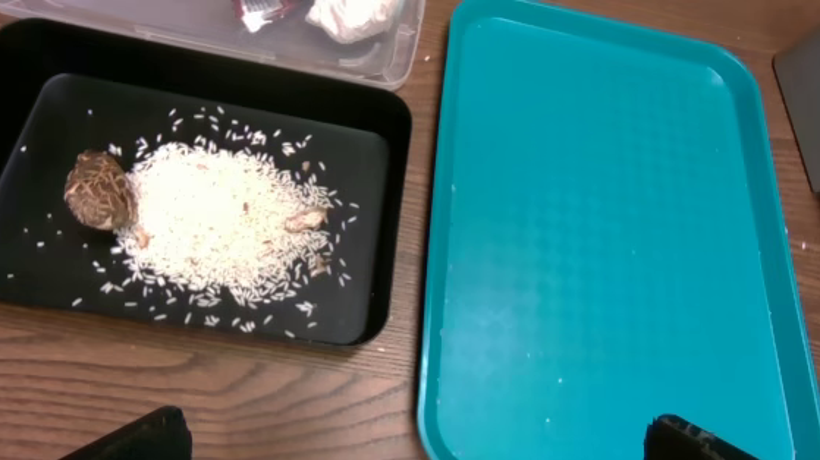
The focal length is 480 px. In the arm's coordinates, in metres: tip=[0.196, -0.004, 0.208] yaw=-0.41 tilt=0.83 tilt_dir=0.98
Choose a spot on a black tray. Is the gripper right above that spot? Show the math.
Black tray: at (84, 71)
Spot straight below the gripper: (346, 438)
Error right in the picture ≈ -0.201 m
Error up in the picture ≈ 0.241 m
Picture right, in the arm's axes = (cos(yaw), sin(yaw)) = (cos(-0.41), sin(-0.41)) = (0.917, -0.399)
Picture up, in the arm's axes = (-sin(yaw), cos(yaw)) = (0.399, 0.917)
Move = error right × picture right + error up × picture up = -0.201 × (0.917, -0.399) + 0.241 × (0.399, 0.917) = (-0.088, 0.301) m
New position = tip + move = (0.196, -0.004) + (-0.088, 0.301) = (0.108, 0.297) m
Distance to move = √((-0.088)² + 0.301²) = 0.314 m
Lined up (within 0.02 m)? 0.314 ≥ 0.02, so no
